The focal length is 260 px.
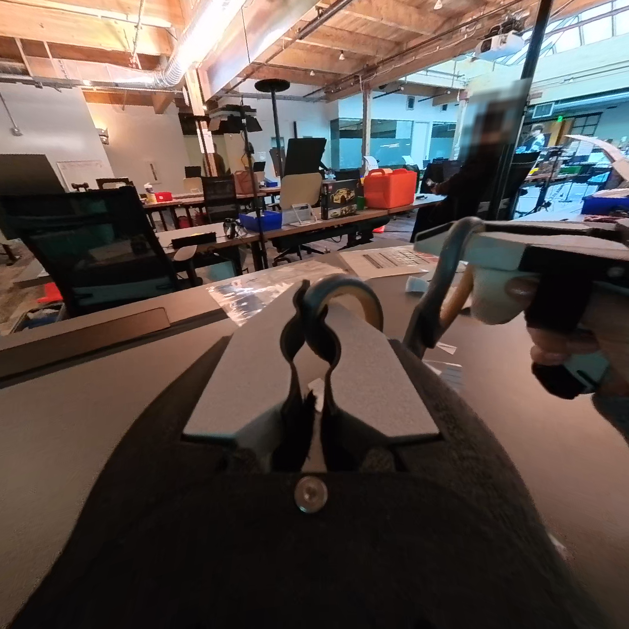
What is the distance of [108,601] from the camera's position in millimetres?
38

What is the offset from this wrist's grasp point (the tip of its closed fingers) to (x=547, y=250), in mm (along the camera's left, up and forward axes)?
(-121, 18, -15)

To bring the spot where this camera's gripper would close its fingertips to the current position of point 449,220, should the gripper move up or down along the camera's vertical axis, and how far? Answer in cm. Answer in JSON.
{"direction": "up", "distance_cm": 89.0}

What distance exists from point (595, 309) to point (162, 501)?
206 millimetres

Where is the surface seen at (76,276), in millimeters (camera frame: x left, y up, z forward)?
(993, 158, 1102)

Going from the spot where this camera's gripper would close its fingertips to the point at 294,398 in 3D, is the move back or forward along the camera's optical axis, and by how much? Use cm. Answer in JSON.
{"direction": "back", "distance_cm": 7.8}

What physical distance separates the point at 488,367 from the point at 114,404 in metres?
0.44

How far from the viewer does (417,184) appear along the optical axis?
4.84 meters

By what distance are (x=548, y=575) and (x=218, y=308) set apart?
50.7 centimetres

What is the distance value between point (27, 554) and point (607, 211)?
2.11 m

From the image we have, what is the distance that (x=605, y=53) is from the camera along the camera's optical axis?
171.67 inches

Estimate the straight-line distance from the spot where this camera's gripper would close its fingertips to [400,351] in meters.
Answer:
0.07

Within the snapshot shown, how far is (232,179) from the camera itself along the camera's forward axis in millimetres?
3654

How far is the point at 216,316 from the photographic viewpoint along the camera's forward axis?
18.51 inches

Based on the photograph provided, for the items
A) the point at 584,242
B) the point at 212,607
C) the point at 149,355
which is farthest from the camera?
the point at 149,355

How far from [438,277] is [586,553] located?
0.20 meters

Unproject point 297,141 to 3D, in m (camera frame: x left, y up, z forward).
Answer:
(0.107, 1.082, 1.646)

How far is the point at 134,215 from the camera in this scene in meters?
0.98

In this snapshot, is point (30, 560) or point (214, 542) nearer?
point (214, 542)

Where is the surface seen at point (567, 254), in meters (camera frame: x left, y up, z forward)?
(-0.127, 0.030, 0.133)

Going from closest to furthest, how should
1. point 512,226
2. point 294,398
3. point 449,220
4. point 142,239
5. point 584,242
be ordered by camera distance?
point 294,398 < point 584,242 < point 512,226 < point 142,239 < point 449,220

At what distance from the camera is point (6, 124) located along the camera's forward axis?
478.8 centimetres

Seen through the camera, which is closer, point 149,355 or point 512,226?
point 512,226

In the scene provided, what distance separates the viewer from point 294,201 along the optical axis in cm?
197.2

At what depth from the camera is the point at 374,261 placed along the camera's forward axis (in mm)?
676

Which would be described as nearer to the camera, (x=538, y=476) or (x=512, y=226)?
(x=512, y=226)

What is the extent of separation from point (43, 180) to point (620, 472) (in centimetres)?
207.6
